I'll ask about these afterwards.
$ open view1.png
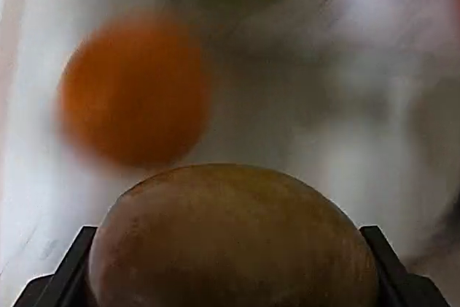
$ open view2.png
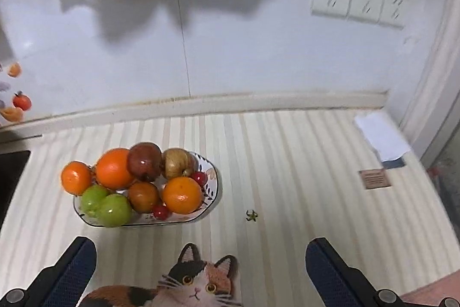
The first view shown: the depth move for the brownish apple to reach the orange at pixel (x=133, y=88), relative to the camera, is farther
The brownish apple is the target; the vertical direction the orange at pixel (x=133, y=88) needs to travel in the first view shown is down.
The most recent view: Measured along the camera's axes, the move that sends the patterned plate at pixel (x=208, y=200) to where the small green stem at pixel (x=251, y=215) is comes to 7.4 cm to the right, 2.7 cm down and 0.6 cm back.
